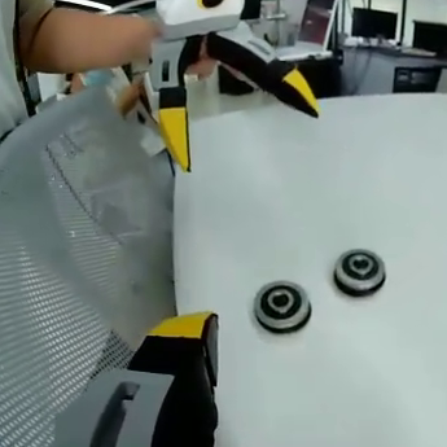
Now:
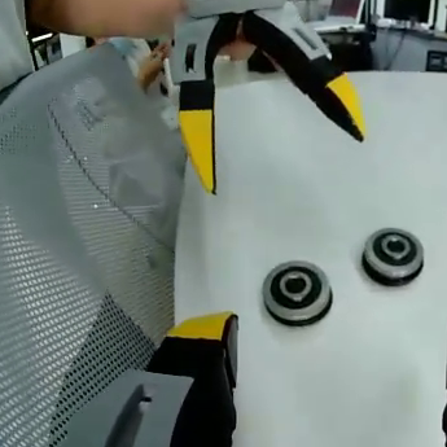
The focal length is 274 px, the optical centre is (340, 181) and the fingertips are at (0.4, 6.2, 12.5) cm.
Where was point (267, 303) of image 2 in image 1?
[258, 315]
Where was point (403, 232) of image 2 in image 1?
[368, 252]
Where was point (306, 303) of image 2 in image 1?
[289, 314]
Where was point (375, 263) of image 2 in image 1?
[344, 279]
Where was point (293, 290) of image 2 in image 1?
[279, 305]
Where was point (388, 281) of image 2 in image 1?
[355, 293]
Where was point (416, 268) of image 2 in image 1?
[379, 281]
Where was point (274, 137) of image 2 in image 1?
[249, 166]
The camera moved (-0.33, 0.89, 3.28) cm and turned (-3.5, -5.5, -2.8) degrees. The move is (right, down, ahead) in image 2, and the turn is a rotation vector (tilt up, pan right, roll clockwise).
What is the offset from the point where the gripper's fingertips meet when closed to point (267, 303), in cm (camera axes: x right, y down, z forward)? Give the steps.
Match in image 1: (258, 315)
Lens distortion: too large to triangulate
Depth ≈ 14.8 cm
Right of the camera ≈ -4.3 cm
Down from the camera ≈ 7.3 cm
Offset = (right, down, depth) - fingertips = (-4.3, 7.3, 14.8) - (0.4, 6.2, 12.5) = (-4.7, 1.1, 2.3) cm
Would closing now pinch that exact spot? no
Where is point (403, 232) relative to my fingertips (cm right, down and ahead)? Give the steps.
Match in image 1: (368, 252)
Lens distortion: too large to triangulate
Depth ≈ 19.7 cm
Right of the camera ≈ 4.7 cm
Down from the camera ≈ 3.7 cm
Offset = (right, down, depth) - fingertips = (4.7, 3.7, 19.7) - (0.4, 6.2, 12.5) = (4.3, -2.5, 7.2) cm
Would closing now pinch that exact spot? no
